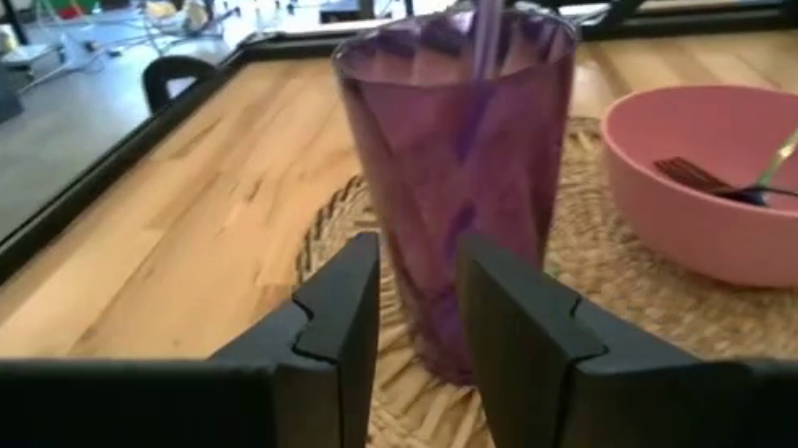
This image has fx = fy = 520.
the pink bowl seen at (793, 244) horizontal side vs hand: Right.
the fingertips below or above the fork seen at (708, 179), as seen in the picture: Below.
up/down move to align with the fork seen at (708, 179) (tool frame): 6.5 cm down.
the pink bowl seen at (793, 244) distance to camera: 23.5 cm.
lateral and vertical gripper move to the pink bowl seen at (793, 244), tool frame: 18.1 cm right, 5.7 cm down.
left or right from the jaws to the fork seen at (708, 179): Right.
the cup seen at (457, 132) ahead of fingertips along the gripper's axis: 7.1 cm.
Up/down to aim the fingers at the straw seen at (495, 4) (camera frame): Up.
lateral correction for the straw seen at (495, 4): 4.1 cm right.
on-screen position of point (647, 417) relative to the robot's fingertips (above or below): Below.
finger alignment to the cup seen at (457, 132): 1.8 cm right, 0.7 cm up.
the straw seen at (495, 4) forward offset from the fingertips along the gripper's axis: 13.1 cm.
